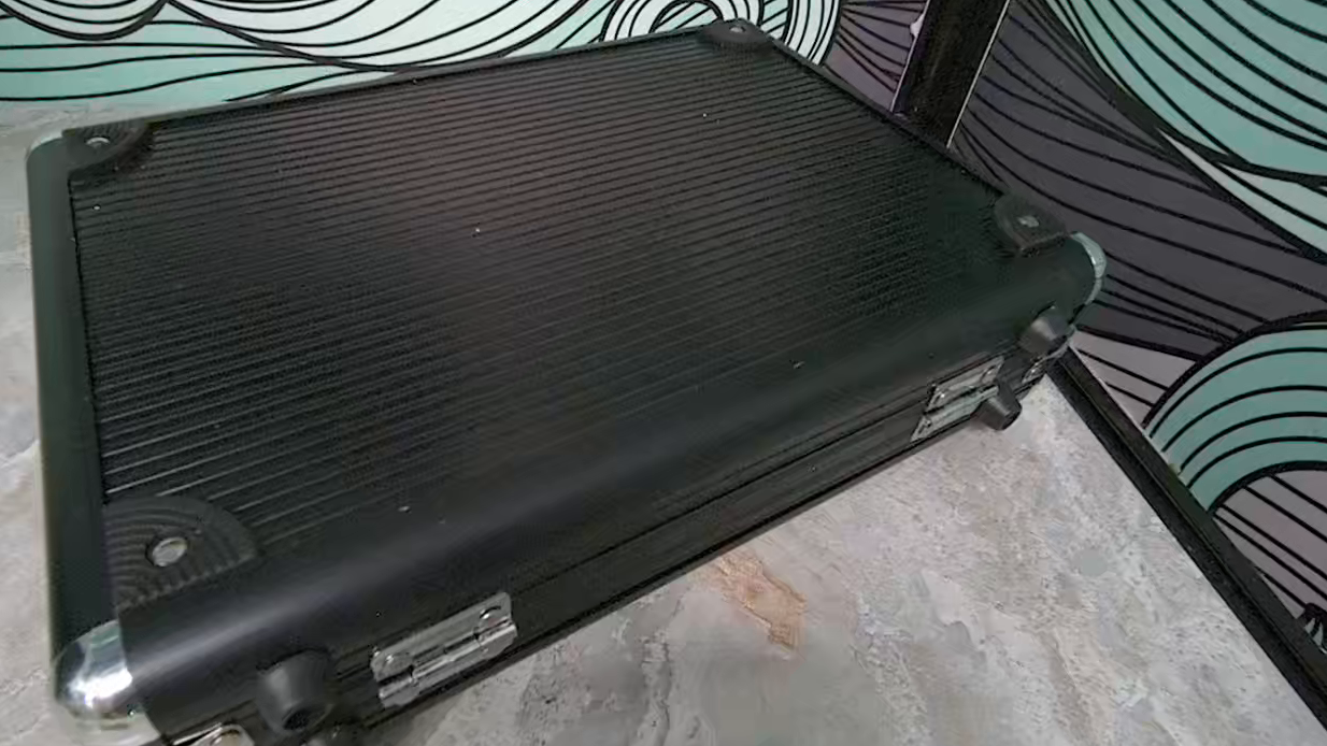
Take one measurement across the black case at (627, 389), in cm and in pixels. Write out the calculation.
Real size ≈ 27.8 cm
Endpoints: (45, 484), (1076, 316)
Size in pixels = √((1076 − 45)² + (484 − 316)²) = 1045 px
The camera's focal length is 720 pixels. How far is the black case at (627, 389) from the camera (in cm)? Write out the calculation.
Distance from the camera = focal length × real size ÷ size in pixels = 720 × 27.8 ÷ 1045 = 19.2 cm
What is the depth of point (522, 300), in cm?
20.5
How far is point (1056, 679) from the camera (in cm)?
21.4
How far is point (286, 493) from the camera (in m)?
0.15
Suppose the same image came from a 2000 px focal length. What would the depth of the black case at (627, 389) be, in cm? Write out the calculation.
Distance from the camera = focal length × real size ÷ size in pixels = 2000 × 27.8 ÷ 1045 = 53.2 cm
